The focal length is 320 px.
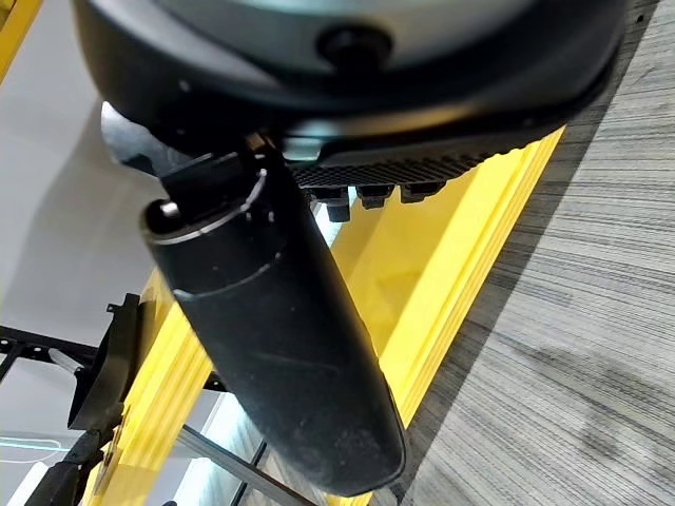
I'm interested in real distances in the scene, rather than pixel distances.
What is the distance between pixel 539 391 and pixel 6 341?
957mm

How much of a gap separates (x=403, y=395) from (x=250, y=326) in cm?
50.0

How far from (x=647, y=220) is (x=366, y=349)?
0.635m

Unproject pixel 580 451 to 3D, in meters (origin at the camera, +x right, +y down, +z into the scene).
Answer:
(0.358, 0.280, 0.463)

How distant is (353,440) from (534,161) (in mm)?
560

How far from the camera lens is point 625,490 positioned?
411 millimetres

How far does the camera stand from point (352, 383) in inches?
2.85

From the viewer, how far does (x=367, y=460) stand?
0.078 metres

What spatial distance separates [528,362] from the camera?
0.557 m

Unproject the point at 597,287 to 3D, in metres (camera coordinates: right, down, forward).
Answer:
(0.425, 0.042, 0.519)

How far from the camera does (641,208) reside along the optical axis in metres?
0.498

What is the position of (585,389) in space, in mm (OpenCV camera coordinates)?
(381, 196, 485)

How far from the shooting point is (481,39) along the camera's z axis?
0.153ft

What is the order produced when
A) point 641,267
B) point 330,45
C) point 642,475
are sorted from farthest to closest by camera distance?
point 641,267 > point 642,475 > point 330,45

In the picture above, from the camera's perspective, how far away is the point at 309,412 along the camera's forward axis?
0.233ft

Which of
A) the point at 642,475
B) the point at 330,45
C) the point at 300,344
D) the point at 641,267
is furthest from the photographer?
the point at 641,267

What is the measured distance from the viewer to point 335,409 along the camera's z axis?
7.2 centimetres

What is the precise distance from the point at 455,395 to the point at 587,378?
0.748 feet

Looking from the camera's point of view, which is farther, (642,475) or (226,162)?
(642,475)

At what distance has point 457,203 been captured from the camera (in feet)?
1.822

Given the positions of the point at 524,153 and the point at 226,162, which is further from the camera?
the point at 524,153

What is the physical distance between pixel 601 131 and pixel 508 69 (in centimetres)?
73.1

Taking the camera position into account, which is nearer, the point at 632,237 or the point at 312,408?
the point at 312,408
